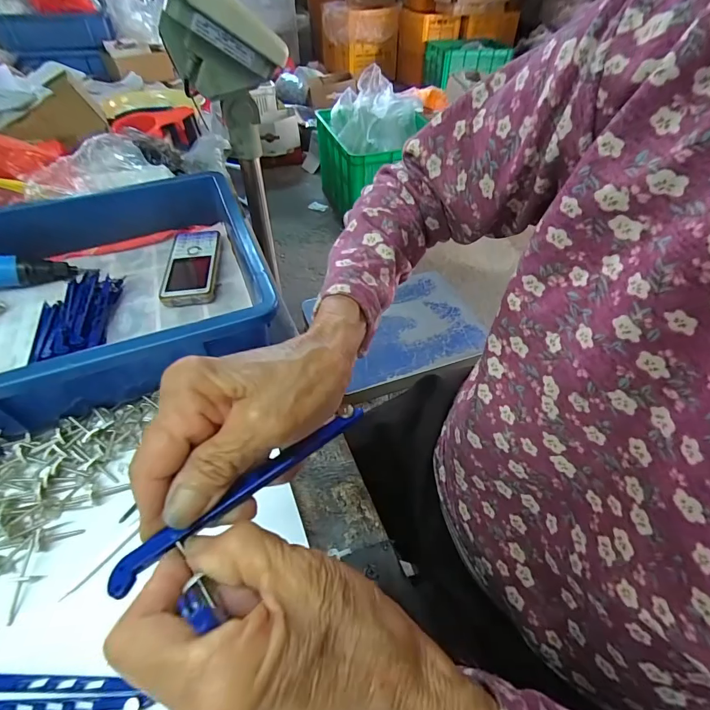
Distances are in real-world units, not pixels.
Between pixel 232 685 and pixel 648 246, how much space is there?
0.22 meters

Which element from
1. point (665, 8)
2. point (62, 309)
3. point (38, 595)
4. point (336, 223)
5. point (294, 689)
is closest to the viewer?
point (294, 689)

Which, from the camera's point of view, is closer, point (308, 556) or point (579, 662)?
point (308, 556)

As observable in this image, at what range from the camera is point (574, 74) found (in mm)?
175

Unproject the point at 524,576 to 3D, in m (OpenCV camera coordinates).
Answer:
(0.114, 0.148, 0.263)

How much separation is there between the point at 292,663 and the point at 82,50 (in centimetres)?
179.8

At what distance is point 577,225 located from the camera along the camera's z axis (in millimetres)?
183

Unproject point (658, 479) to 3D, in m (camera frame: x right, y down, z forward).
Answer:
(0.139, 0.056, 0.176)

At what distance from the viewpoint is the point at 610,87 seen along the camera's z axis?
0.16 meters

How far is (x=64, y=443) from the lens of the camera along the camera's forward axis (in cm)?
31.9

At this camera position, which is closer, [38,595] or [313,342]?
[313,342]

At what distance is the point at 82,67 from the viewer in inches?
50.84

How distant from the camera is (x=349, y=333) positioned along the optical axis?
0.21 m

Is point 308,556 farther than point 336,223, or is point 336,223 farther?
point 336,223

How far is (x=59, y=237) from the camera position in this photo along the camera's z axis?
1.622 ft

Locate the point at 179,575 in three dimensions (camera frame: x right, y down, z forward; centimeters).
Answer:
(-6.4, 8.0, 14.8)

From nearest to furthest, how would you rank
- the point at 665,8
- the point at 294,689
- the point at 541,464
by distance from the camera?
the point at 294,689, the point at 665,8, the point at 541,464

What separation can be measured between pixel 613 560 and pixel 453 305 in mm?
1168

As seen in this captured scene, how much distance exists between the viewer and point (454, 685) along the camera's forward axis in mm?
140

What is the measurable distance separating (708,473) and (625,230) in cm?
10.7

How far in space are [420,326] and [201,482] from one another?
1.10 metres

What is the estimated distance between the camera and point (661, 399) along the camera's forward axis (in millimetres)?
170

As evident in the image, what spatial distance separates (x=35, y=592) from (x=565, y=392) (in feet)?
1.15
